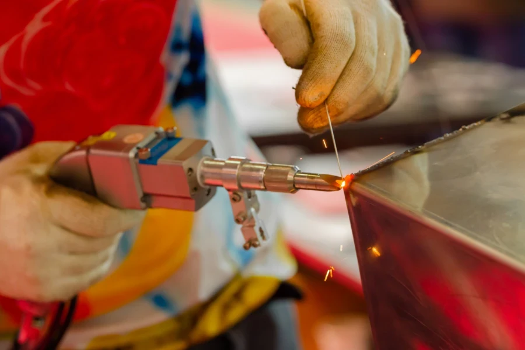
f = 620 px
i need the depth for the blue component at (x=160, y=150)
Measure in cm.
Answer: 60.0
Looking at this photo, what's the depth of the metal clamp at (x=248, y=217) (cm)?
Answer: 59.9
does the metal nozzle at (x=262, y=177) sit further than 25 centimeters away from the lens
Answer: yes
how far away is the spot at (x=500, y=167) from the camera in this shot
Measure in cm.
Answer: 50.4
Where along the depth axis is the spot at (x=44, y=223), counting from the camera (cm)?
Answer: 67.8
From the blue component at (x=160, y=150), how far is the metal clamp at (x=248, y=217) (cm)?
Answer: 10.7
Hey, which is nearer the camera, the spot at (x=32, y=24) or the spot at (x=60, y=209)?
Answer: spot at (x=60, y=209)
